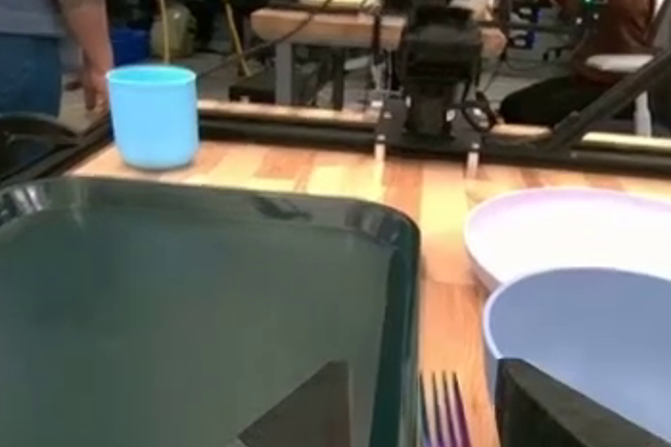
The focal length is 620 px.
What's the left-right and up-down distance between where the gripper is pointing and the fork at <449, 446> (cm)?
Answer:
Shift 2.6 cm to the right and 12.7 cm down.
In the direction the gripper is pointing, how far off is the fork at <449, 446> (cm)?
Answer:
About 16.4 cm along the axis.
